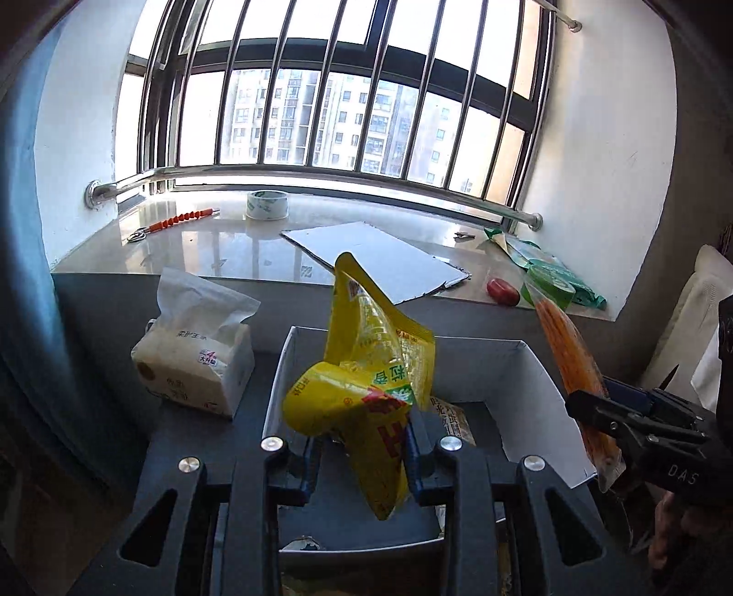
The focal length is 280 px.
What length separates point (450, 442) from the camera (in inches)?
3.10

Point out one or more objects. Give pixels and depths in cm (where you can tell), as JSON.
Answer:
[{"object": "tape roll", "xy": [267, 205], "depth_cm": 52.4}, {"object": "windowsill", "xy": [206, 248], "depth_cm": 39.0}, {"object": "cardboard sheet", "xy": [380, 262], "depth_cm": 43.2}, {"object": "tissue pack", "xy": [193, 358], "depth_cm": 25.8}, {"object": "crumpled yellow snack bag", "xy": [367, 385]}, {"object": "white open box", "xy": [536, 390], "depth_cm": 28.2}]

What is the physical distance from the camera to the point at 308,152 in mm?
624

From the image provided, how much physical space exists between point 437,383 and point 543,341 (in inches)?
11.36

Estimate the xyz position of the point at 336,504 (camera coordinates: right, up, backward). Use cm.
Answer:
(-2.5, -18.5, -23.4)

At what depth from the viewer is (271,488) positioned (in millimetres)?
65

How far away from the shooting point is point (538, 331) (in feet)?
1.458

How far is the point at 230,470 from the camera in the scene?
68mm

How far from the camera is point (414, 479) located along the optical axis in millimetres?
73

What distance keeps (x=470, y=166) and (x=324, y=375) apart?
2.674ft

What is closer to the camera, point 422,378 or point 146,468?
point 422,378

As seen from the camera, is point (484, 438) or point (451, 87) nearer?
point (484, 438)

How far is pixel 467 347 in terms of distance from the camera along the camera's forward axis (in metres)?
0.317

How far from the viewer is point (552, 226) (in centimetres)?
71.2

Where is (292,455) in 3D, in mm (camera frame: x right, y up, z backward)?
(-21, -42, -78)

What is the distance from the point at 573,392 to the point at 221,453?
0.325 meters

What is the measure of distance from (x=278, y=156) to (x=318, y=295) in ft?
1.670

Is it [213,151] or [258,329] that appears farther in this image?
[213,151]
